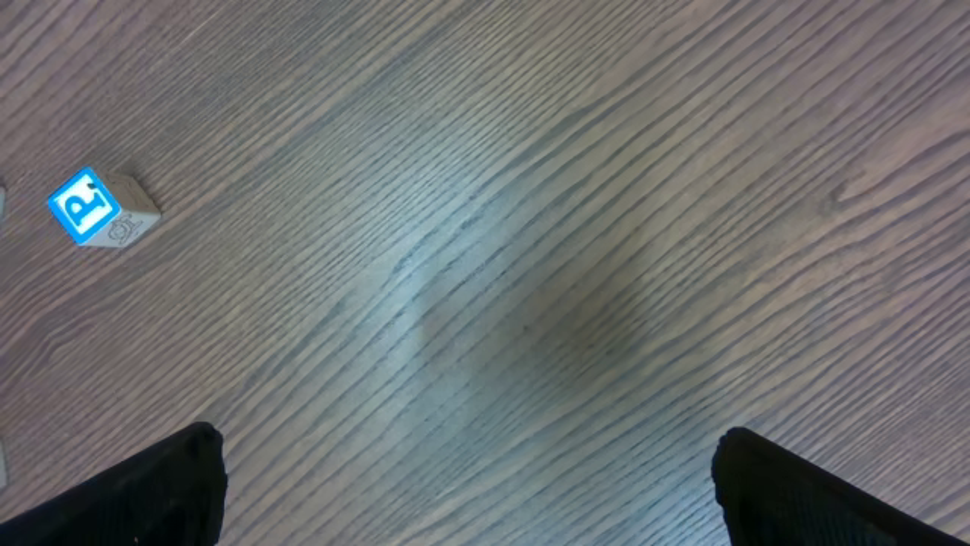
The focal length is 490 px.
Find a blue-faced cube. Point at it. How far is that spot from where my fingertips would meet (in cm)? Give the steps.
Where the fingertips would meet: at (479, 451), depth ≈ 9.5 cm
Blue-faced cube: at (102, 207), depth ≈ 24.9 cm
Forward = object depth − fingertip depth = 24.9 − 9.5 = 15.4 cm
Right of the fingertips ≈ -19.3 cm
Down from the fingertips ≈ -6.8 cm
Total distance = √(forward² + right² + down²) = √(15.4² + (-19.3)² + (-6.8)²) = 25.6 cm
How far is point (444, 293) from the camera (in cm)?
27.0
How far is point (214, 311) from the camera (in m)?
0.278
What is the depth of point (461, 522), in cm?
27.2
